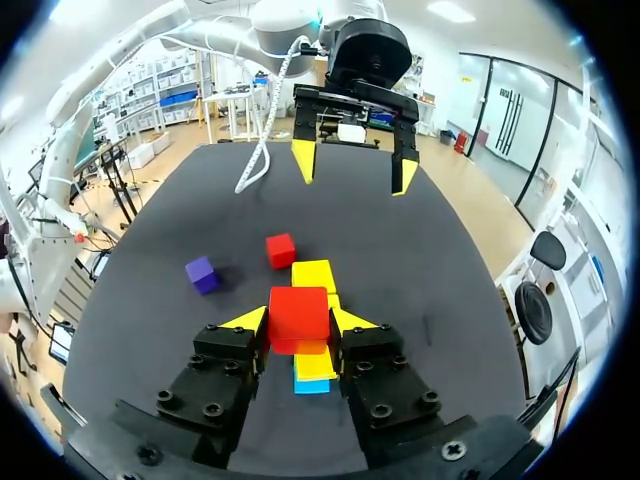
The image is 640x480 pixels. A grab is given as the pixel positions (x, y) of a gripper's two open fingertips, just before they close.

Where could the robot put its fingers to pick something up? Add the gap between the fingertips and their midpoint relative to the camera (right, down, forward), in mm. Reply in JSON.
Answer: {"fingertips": [[187, 288], [222, 270]], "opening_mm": 52, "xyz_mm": [-128, 58, 240]}

